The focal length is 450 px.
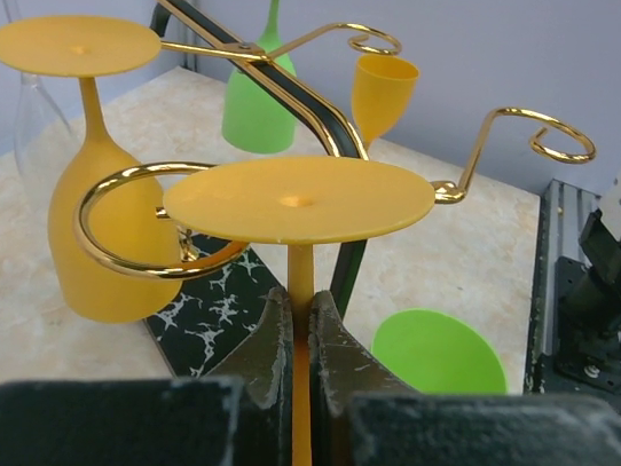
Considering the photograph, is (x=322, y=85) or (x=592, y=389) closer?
(x=592, y=389)

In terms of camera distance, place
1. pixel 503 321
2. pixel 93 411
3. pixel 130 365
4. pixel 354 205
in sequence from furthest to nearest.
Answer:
pixel 503 321 → pixel 130 365 → pixel 354 205 → pixel 93 411

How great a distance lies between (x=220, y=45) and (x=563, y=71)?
606mm

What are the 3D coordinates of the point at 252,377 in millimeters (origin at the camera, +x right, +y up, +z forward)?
(-10, -26, 80)

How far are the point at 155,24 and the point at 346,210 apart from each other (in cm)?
31.3

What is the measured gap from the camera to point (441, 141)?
2.647ft

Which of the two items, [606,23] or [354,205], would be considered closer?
[354,205]

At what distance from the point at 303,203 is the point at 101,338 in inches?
14.58

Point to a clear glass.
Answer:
(33,118)

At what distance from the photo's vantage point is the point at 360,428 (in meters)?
0.034

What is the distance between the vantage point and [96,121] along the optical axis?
232 millimetres

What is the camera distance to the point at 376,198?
0.121 m

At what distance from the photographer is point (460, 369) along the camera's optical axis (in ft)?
0.978

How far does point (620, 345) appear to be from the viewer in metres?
0.503

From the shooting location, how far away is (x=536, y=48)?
2.202 feet

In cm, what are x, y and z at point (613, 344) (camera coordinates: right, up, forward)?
(34.1, -12.5, 50.2)

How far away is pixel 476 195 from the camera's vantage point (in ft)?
2.306

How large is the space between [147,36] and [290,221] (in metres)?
0.174
